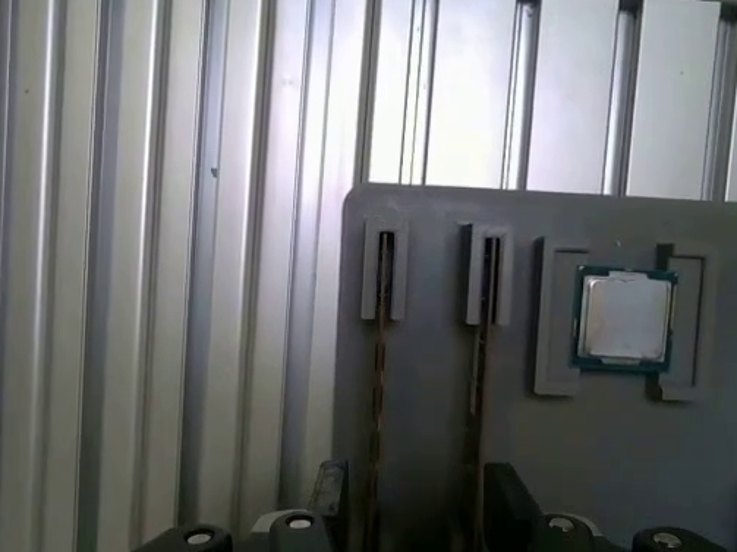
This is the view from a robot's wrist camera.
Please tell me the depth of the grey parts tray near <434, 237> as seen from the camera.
I'd say 217 mm.
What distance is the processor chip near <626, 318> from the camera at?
Roughly 205 mm from the viewpoint.
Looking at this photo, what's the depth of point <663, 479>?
Somewhere near 218 mm.
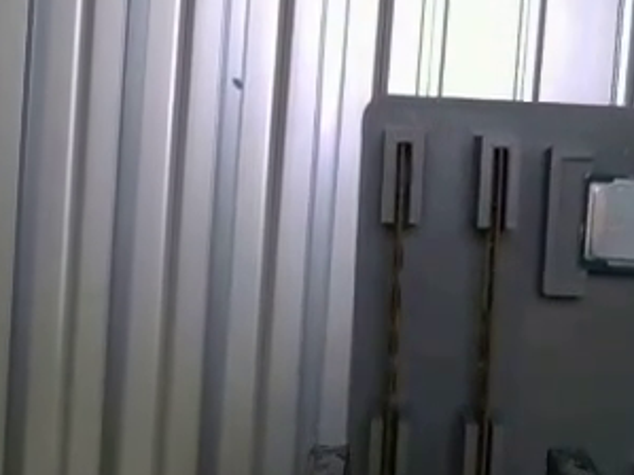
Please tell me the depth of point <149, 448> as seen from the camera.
I'd say 351 mm.
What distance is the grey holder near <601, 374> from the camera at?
Roughly 328 mm from the viewpoint.
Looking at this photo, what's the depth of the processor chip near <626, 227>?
Somewhere near 311 mm.
